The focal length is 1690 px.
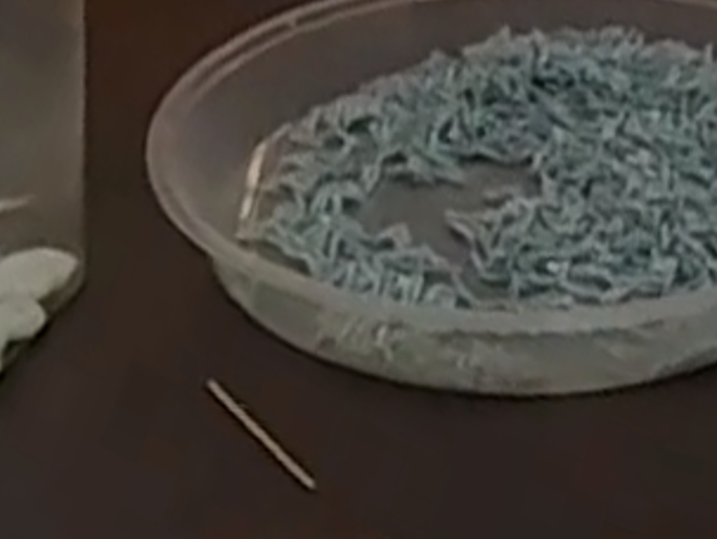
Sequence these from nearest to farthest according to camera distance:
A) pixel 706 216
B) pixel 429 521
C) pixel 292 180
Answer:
pixel 429 521 < pixel 706 216 < pixel 292 180

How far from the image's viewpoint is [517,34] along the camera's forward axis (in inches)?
24.42

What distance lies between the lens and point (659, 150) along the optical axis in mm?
544

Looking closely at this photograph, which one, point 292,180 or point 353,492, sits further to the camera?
point 292,180

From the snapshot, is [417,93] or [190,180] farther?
[417,93]

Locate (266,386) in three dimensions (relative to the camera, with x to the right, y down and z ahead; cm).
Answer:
(-2.6, 3.3, 47.9)

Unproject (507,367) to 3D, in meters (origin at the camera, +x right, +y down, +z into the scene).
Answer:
(0.041, 0.027, 0.465)

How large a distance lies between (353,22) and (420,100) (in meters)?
0.04

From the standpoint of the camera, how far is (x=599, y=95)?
0.59 meters

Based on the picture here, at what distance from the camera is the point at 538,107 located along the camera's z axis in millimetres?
594

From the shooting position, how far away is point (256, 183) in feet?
1.86

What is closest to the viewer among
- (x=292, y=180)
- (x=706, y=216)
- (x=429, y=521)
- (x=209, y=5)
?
(x=429, y=521)

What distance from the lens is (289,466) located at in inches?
17.76

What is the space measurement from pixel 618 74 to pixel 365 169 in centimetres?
9.7

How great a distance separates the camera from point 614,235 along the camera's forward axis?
51.1 cm

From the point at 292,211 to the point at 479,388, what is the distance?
0.389ft

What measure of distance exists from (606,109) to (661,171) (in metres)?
0.05

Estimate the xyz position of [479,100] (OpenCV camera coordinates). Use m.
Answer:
(0.043, -0.060, 0.599)

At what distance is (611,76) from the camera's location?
59.2cm

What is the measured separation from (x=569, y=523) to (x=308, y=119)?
0.23 meters

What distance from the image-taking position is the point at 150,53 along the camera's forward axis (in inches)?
33.63

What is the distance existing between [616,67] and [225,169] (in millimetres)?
148

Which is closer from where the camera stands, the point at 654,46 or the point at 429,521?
the point at 429,521
